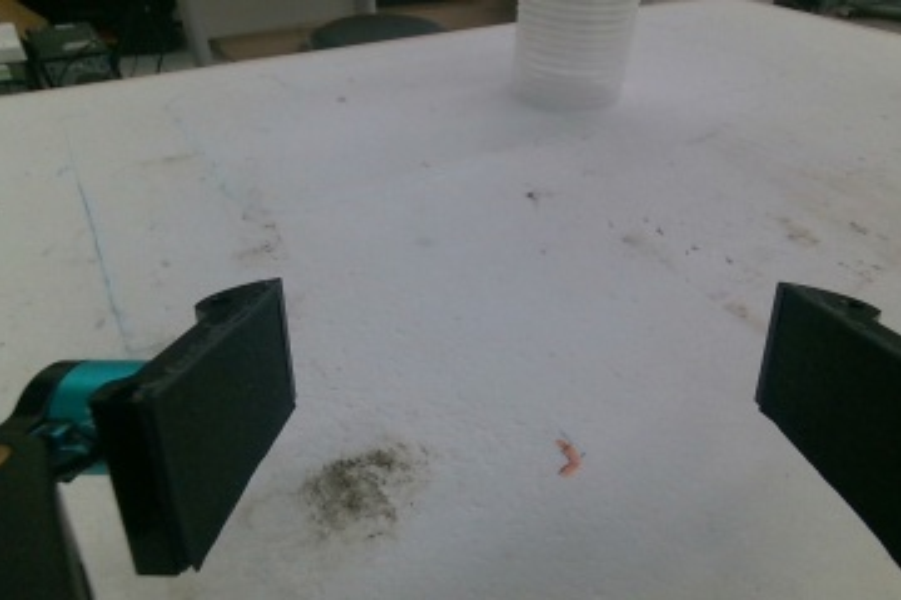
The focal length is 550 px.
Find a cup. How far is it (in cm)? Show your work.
Position in the image: (574, 31)
Edge pixels: (516, 53), (626, 53)
Size in the image = 626 - 516 = 110 px
Physical size: about 6.5 cm
Distance = focal length * physical size / size in the image = 550 * 6.5 / 110 = 32.5 cm
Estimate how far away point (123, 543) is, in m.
0.107
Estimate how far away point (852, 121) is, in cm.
33.9
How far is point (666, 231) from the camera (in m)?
0.234
